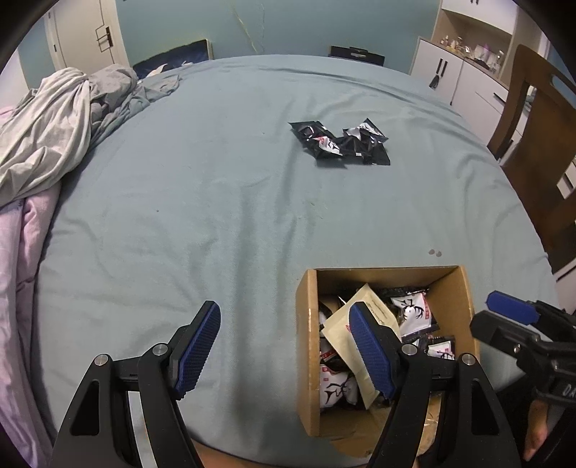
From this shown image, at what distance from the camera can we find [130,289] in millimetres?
224

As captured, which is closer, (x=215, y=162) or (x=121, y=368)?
(x=121, y=368)

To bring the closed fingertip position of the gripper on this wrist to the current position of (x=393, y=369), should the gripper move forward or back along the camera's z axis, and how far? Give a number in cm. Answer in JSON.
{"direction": "back", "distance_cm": 6.7}

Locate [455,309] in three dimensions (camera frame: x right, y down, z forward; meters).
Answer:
(0.182, 0.068, 0.179)

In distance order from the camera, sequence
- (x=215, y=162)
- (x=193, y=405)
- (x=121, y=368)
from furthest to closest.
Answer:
(x=215, y=162)
(x=193, y=405)
(x=121, y=368)

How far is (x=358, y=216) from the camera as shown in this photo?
0.937 ft

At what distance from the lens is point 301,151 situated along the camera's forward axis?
0.342 metres

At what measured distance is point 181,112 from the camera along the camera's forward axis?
0.421m

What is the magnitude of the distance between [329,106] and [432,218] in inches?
13.12

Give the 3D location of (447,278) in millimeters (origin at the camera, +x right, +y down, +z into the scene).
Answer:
(180, 37, 198)

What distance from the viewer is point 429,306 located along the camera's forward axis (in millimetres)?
221

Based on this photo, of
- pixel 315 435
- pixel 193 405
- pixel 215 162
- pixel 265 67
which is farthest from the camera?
pixel 265 67

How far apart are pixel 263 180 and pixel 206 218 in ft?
0.317

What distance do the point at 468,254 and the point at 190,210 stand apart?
424 millimetres

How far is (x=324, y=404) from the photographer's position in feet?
0.532

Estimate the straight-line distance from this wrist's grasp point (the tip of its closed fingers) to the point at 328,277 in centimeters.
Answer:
6.3

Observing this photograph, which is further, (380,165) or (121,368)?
(380,165)

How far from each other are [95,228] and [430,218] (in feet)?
1.749

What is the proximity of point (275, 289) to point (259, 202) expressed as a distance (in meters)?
0.119

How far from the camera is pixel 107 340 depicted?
19.0cm

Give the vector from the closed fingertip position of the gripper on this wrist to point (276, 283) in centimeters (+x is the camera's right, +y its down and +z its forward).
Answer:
(-0.9, 0.6, 10.8)

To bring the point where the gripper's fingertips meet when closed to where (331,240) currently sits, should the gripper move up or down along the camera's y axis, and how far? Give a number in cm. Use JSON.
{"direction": "up", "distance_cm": 4.1}

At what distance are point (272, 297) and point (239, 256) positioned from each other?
61mm

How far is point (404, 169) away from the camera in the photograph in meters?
0.340

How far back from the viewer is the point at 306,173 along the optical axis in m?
0.317

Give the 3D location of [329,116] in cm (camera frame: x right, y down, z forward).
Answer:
(9.3, -27.1, 40.6)
